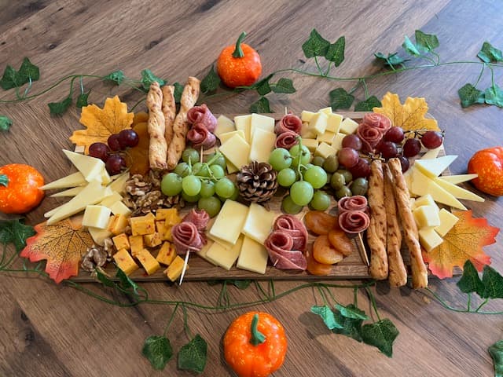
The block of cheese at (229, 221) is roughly 3.3 centimetres across.
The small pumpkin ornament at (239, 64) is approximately 6.2 centimetres in width.
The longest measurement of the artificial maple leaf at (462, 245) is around 8.6 centimetres.
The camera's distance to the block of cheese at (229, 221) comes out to 66.6 centimetres.
